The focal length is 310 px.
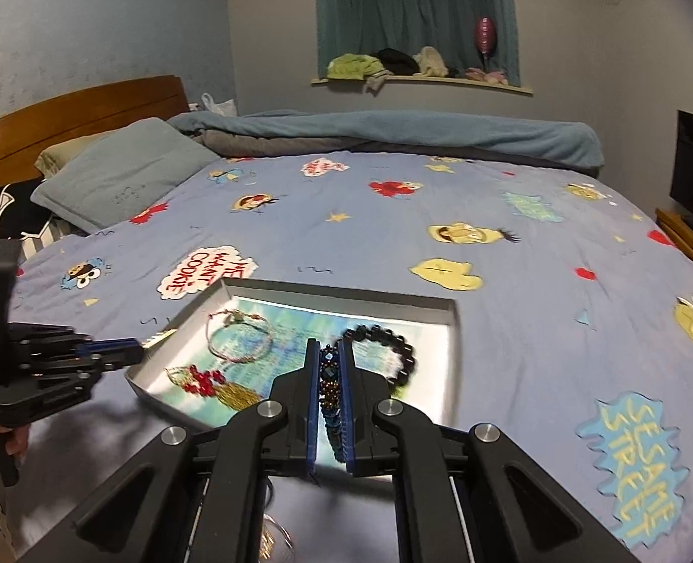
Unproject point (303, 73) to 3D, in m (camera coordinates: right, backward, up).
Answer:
(-0.295, -1.895, 1.540)

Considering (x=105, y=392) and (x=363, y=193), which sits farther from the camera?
(x=363, y=193)

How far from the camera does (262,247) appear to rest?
50.8 centimetres

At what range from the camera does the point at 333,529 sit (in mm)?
156

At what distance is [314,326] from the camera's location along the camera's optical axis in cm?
33.7

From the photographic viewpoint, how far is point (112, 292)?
1.350ft

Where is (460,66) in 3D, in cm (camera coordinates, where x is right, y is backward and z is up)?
(102.3, -205.3, 183.3)

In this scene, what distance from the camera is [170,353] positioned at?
0.30m

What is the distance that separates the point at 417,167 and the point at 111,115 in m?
1.39

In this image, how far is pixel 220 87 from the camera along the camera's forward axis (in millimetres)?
1811

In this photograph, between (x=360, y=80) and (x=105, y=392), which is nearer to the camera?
(x=105, y=392)

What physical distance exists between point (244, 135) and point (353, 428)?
1.29m

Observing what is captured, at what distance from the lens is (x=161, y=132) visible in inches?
39.18

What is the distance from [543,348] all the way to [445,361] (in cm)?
11.2

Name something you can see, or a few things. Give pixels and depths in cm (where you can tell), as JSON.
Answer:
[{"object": "cartoon-print bedsheet", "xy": [530, 257], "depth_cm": 41.6}, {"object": "grey tray", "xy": [345, 293], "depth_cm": 33.6}, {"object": "black bead bracelet", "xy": [396, 345]}, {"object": "pink cord bracelet", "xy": [238, 342]}, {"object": "dark blue beaded bracelet", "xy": [331, 400]}]

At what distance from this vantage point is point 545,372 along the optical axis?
24.3cm

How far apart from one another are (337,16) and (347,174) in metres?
1.89

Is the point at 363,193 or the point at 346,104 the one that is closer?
the point at 363,193
